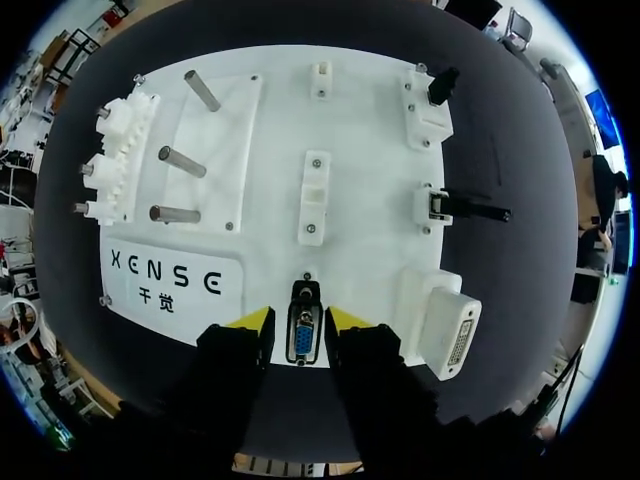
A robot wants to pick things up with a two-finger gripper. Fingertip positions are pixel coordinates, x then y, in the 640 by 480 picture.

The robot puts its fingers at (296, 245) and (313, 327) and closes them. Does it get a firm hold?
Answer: No

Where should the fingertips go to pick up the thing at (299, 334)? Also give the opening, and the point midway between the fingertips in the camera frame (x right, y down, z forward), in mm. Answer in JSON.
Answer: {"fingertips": [[270, 307], [337, 314]], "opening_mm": 39, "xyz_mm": [-2, 44, 115]}

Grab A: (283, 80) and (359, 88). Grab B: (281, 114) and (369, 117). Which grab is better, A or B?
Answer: A

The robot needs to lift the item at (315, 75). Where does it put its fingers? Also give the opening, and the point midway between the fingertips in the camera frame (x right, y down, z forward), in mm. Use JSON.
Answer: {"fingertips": [[296, 80], [345, 81]], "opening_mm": 36, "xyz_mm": [9, -111, 124]}

